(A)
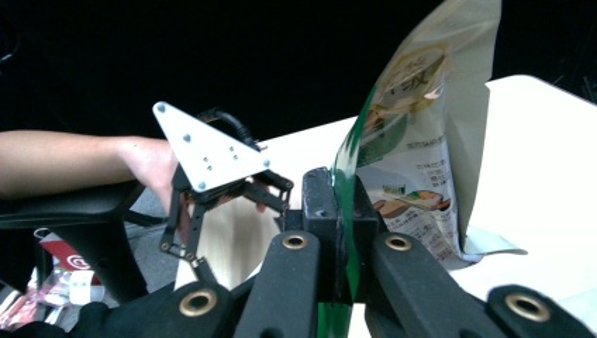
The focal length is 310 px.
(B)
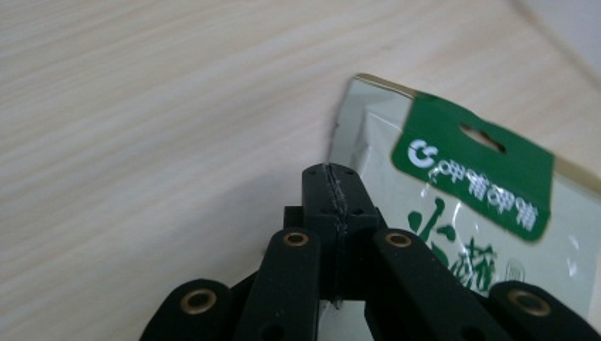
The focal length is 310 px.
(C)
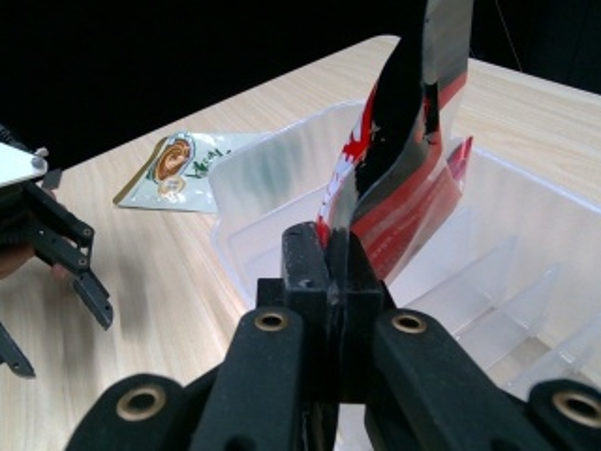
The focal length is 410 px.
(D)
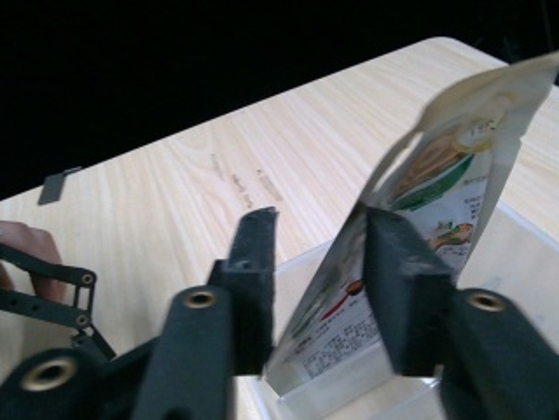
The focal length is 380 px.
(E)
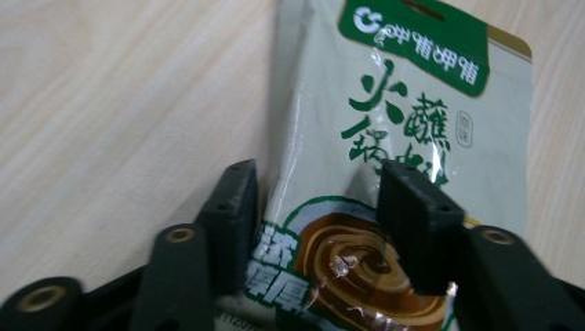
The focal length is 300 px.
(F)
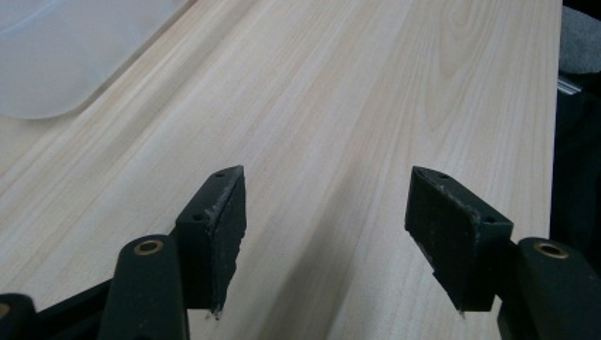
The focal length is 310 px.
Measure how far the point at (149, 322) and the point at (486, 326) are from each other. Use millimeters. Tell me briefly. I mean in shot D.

254 mm

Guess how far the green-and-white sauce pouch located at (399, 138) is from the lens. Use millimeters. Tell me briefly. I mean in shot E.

109 mm or so.

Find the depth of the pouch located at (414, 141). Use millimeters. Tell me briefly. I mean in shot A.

Approximately 135 mm.

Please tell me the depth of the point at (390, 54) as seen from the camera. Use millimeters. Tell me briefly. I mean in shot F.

Close to 185 mm.

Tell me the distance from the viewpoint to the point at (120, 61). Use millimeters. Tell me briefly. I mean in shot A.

Roughly 988 mm.

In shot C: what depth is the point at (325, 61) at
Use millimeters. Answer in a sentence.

Its depth is about 589 mm.

